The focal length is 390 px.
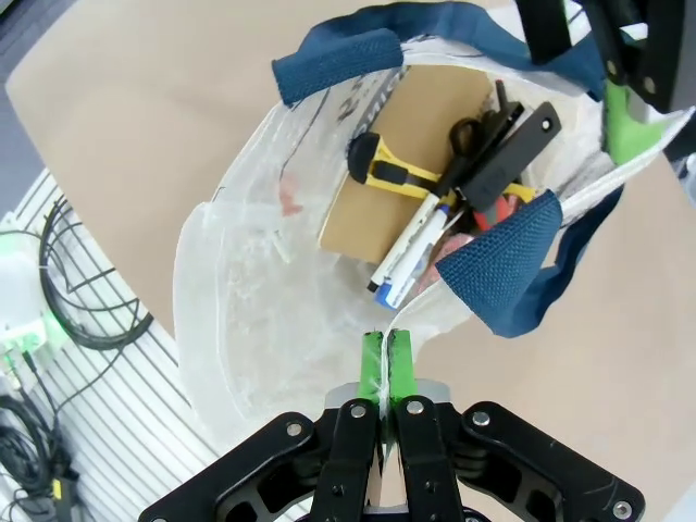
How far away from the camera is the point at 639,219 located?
391 mm

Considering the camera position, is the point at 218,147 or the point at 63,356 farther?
the point at 63,356

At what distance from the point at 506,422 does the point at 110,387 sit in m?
0.61

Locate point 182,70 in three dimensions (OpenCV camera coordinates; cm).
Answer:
(-18.2, -21.7, 36.6)

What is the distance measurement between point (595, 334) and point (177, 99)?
1.769ft

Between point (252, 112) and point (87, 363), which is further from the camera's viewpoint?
point (87, 363)

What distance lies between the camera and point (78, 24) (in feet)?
1.16

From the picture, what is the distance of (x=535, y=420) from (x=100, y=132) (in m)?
0.60

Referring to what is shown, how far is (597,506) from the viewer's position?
6.2cm

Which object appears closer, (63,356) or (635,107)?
(635,107)

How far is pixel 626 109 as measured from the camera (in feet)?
0.30

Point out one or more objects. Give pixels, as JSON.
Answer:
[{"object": "shopping bag", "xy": [262, 295]}]

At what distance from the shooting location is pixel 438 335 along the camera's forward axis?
38.1 centimetres

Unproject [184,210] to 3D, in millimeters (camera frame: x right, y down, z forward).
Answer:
(-167, -60, 374)

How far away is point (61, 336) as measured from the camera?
50.6cm

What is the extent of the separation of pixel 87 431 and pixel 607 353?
777 mm

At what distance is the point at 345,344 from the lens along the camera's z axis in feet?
1.24

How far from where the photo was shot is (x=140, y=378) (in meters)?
0.52
